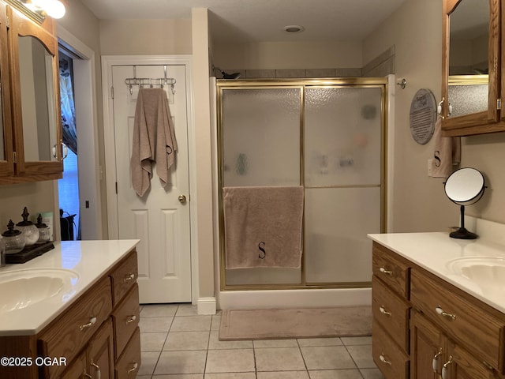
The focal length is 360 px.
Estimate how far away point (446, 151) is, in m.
1.99
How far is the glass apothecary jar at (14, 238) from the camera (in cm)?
155.8
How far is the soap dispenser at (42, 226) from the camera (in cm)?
177.8
